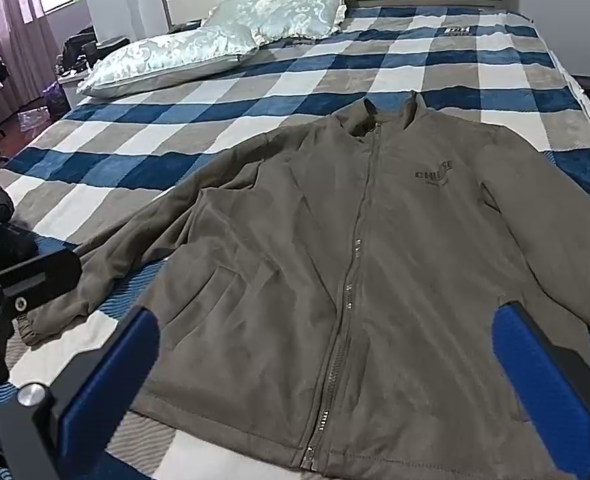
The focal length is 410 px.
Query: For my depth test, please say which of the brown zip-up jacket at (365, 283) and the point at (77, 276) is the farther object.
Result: the brown zip-up jacket at (365, 283)
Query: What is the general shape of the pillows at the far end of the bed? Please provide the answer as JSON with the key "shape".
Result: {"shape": "rectangular"}
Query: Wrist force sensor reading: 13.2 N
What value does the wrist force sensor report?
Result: 13.2 N
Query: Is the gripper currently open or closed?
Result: The gripper is open.
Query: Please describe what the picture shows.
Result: The picture shows a greyish-brown jacket with a front zipper laid out on a bed with a blue, white and grey checked cover, with pale pillows behind it and the blue-padded fingers of a gripper in the foreground.
